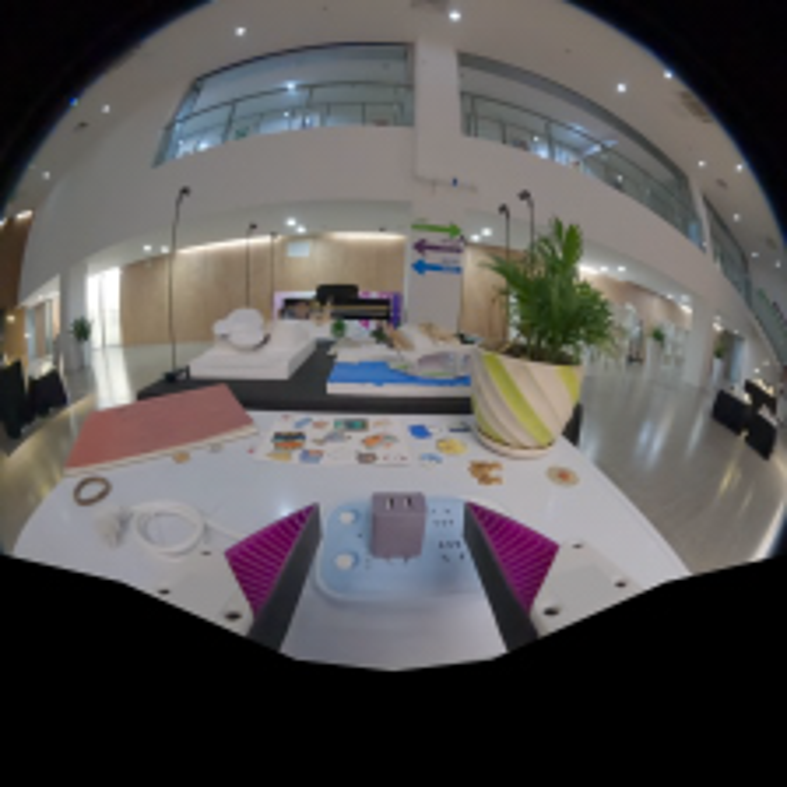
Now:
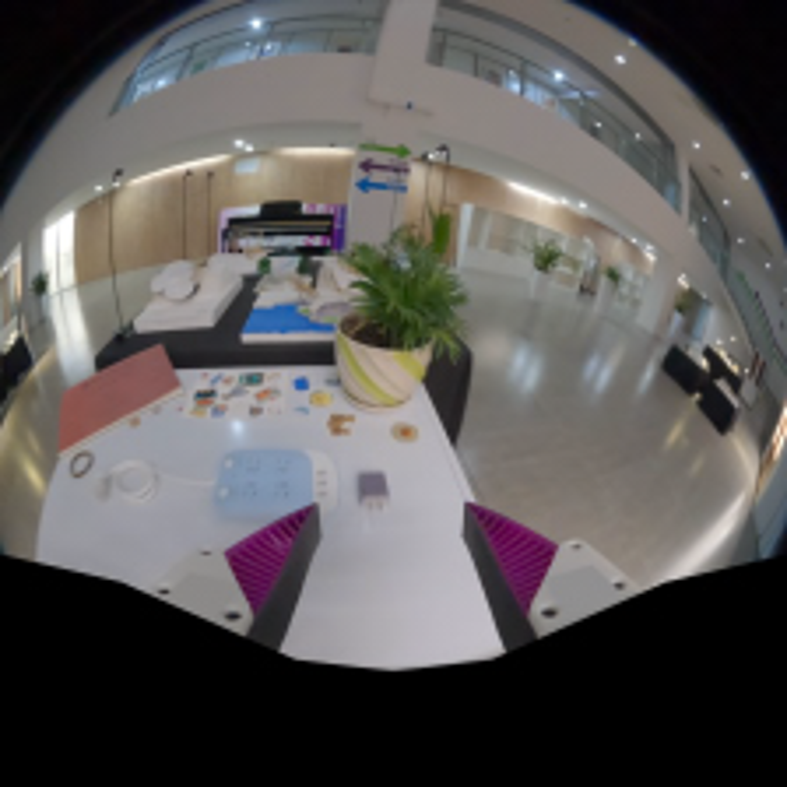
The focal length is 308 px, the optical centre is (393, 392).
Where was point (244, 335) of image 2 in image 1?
[330, 384]
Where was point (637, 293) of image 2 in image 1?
[680, 350]
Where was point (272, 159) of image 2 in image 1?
[323, 244]
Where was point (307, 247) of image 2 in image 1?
hidden
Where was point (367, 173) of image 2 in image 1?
[421, 255]
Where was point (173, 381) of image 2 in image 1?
[243, 418]
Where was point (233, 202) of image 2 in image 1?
[286, 285]
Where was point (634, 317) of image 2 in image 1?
[680, 376]
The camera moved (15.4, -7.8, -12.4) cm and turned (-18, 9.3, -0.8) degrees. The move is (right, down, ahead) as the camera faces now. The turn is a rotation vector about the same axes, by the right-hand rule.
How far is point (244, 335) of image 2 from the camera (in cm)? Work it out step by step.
Same point in image 1: (330, 384)
Lens distortion: too large to triangulate
Estimated depth: about 76.7 cm
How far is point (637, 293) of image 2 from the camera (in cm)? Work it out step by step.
Same point in image 1: (680, 350)
Lens distortion: too large to triangulate
Estimated depth: about 516.8 cm
